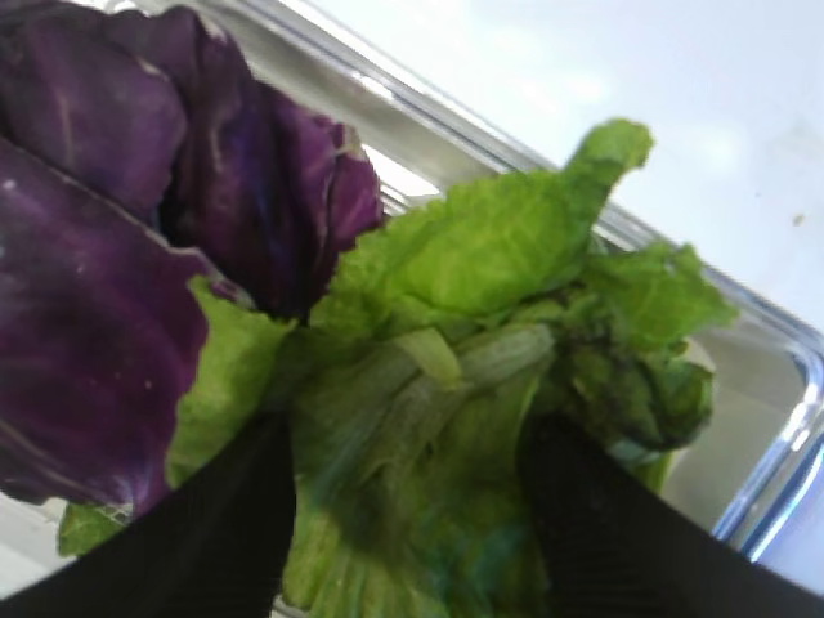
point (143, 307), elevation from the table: 0.039m
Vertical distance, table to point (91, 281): 0.042m
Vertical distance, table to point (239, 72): 0.033m
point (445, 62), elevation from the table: 0.000m
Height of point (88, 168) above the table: 0.037m
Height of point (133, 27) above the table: 0.029m
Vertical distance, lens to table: 0.154m
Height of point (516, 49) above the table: 0.000m
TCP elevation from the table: 0.040m
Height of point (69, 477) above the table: 0.031m
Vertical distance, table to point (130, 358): 0.038m
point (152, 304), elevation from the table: 0.039m
